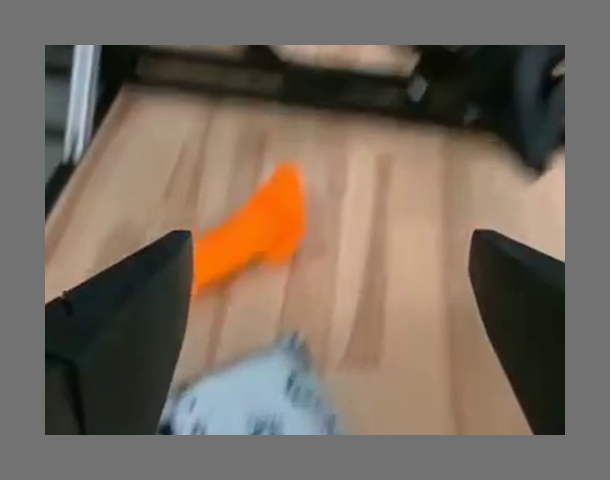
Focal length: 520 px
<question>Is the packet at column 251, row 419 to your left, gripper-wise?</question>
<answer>Yes</answer>
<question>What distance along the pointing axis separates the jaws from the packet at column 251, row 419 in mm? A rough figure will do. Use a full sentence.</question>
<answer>In the gripper's forward direction, the gap from the tips to the packet at column 251, row 419 measures 164 millimeters.</answer>
